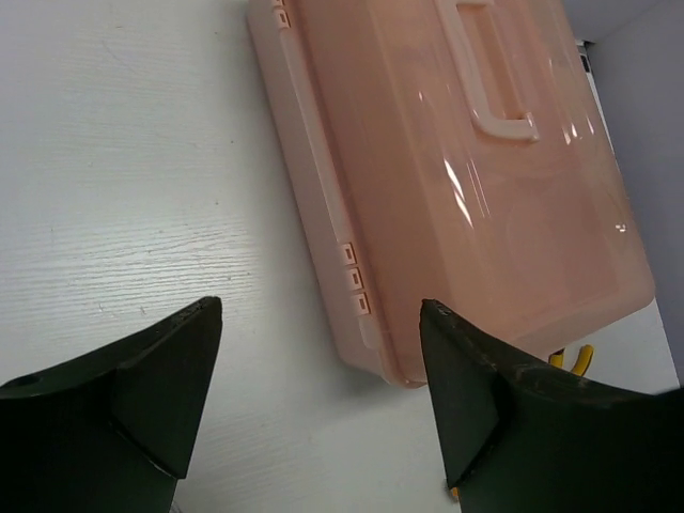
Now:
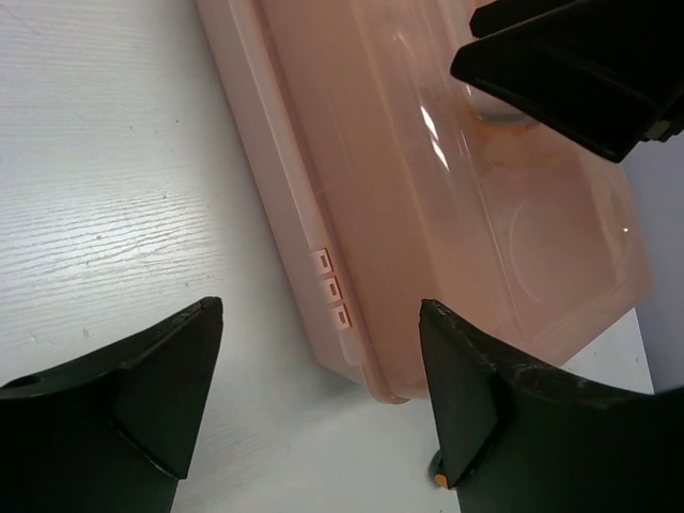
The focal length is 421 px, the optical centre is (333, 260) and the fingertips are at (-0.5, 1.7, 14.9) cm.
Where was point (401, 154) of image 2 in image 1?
[415, 157]
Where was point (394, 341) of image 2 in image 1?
[407, 325]
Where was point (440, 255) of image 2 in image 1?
[447, 246]
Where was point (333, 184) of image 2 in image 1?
[360, 187]
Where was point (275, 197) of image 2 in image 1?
[310, 204]
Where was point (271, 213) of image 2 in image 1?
[306, 220]
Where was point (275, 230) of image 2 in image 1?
[309, 236]
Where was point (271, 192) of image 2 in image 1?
[307, 200]
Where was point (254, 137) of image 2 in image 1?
[296, 154]
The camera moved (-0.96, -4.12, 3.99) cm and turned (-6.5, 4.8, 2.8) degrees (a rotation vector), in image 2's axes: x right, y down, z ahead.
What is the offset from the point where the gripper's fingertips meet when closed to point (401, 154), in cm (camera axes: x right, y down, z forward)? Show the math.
Match in image 1: (415, 157)
Lens distortion: small
Corrected for the turn = (415, 157) rotated by (6.5, -4.8, -2.8) degrees = (375, 103)
Shift in y = 103 - 154 = -51 px
Pixels from centre = 103 - 260 = -157 px
Depth = (focal length * move down - pixels from centre * move ahead) / shift = (421 * (-4.12) - (-157) * 3.99) / (-51) = (-1734.52 - (-626.43)) / (-51) = -1108.09 / (-51) = 21.7 cm
Right of the camera = (x - centre x) * depth / focal length = (401 - 333) * 21.7 / 421 = 3.5 cm
Down from the camera = (y - centre y) * depth / focal length = (154 - 260) * 21.7 / 421 = -5.5 cm
Offset = (right, down, depth) - fingertips = (3.5, -5.5, 21.7) - (-0.5, 1.7, 14.9) = (4.0, -7.2, 6.8) cm
Is that point where the fingertips would close? no
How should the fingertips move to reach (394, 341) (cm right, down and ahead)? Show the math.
Match in image 1: (407, 325)
Lens distortion: small
Corrected for the turn = (407, 325) rotated by (6.5, -4.8, -2.8) degrees = (372, 274)
Shift in y = 274 - 341 = -67 px
Pixels from centre = 274 - 260 = 14 px
Depth = (focal length * move down - pixels from centre * move ahead) / shift = (421 * (-4.12) - 14 * 3.99) / (-67) = (-1734.52 - 55.86) / (-67) = -1790.38 / (-67) = 26.7 cm
Right of the camera = (x - centre x) * depth / focal length = (394 - 333) * 26.7 / 421 = 3.9 cm
Down from the camera = (y - centre y) * depth / focal length = (341 - 260) * 26.7 / 421 = 5.1 cm
Offset = (right, down, depth) - fingertips = (3.9, 5.1, 26.7) - (-0.5, 1.7, 14.9) = (4.4, 3.4, 11.8) cm
Is that point where the fingertips would close? no
